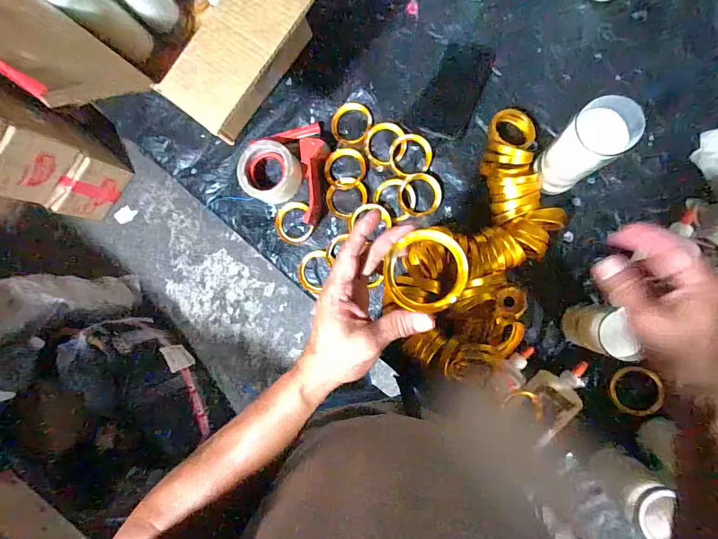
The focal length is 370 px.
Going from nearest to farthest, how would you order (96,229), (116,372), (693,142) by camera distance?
(693,142), (116,372), (96,229)

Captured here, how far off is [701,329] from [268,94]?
0.69 m

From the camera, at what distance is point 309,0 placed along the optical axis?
0.45m

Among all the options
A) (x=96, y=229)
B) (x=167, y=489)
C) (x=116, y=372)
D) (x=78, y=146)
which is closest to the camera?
(x=167, y=489)

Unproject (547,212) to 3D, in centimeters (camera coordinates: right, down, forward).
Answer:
(28.0, -8.5, 55.2)

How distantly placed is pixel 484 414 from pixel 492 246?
0.26m

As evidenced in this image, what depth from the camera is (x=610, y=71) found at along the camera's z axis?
0.60 meters

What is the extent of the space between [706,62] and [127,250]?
176.3 centimetres

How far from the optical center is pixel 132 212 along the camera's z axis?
1510 mm

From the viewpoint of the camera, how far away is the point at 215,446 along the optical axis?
13.47 inches

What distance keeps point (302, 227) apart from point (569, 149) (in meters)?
0.43

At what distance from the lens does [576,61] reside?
23.84 inches

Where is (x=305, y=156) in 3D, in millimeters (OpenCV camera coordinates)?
(-89, -189, 618)

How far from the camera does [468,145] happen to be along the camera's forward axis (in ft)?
2.04

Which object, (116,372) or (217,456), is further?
(116,372)

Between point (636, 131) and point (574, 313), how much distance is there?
0.915 ft

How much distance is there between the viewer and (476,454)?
1.833ft

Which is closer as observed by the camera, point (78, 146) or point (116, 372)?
point (116, 372)

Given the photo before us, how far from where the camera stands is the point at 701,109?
56.5 cm

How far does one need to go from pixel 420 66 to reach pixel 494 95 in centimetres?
13.7

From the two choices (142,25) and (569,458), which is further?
(142,25)

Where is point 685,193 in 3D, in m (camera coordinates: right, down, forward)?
(0.485, -0.112, 0.550)

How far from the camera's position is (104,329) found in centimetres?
113.8
